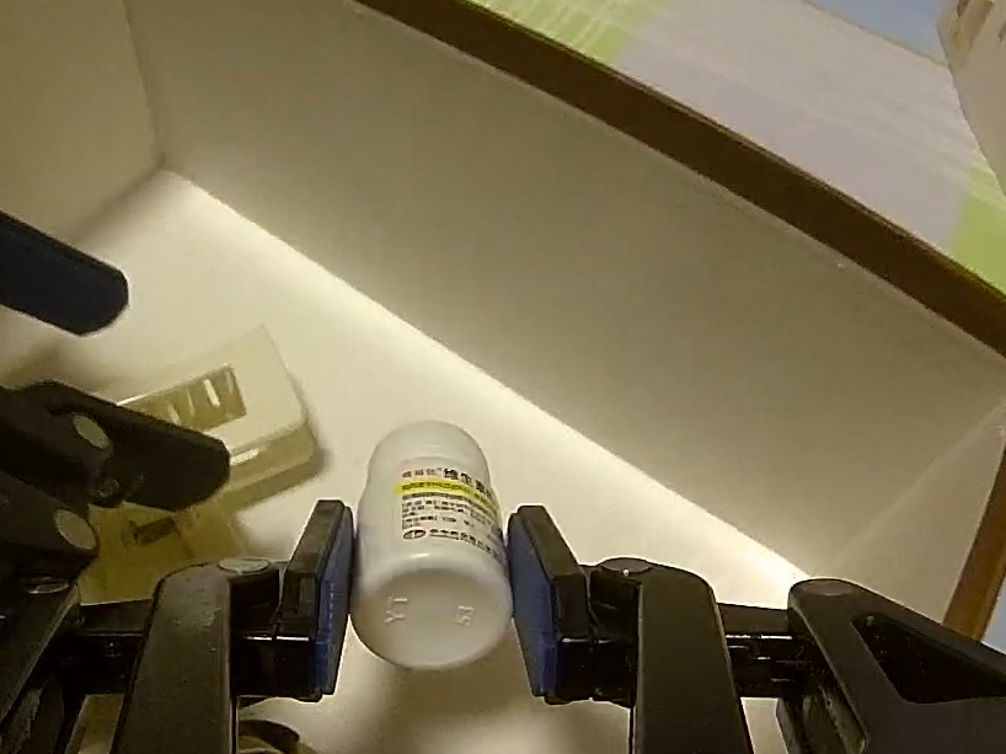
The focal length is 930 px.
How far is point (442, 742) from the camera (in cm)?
19.7
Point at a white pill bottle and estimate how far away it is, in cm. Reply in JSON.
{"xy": [433, 563], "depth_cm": 11.3}
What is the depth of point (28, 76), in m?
0.221
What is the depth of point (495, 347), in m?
0.241
